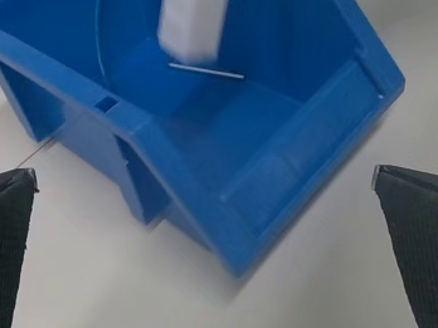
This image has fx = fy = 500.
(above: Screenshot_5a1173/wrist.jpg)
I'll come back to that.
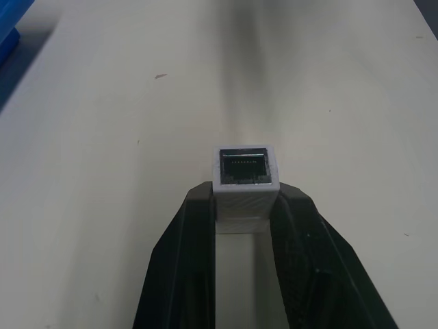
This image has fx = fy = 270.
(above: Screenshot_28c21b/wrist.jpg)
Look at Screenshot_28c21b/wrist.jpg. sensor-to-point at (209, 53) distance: 162 mm
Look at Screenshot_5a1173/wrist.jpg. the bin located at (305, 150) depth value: 205 mm
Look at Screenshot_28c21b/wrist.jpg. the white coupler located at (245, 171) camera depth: 84 mm
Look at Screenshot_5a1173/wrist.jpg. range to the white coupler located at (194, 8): 195 mm
